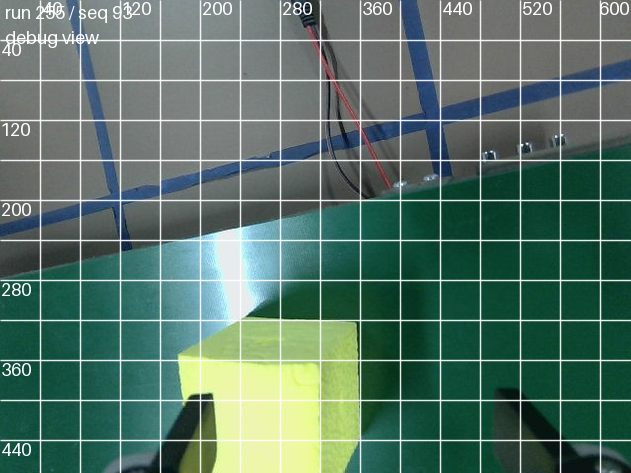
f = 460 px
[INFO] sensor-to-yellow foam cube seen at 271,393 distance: 6.8 inches
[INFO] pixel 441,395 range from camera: 8.4 inches
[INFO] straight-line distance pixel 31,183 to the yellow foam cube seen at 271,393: 12.1 inches
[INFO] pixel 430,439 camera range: 8.5 inches
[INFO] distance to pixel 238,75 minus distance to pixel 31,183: -2.5 inches
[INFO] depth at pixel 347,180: 10.6 inches
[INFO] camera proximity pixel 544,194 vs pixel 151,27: Pixel 544,194
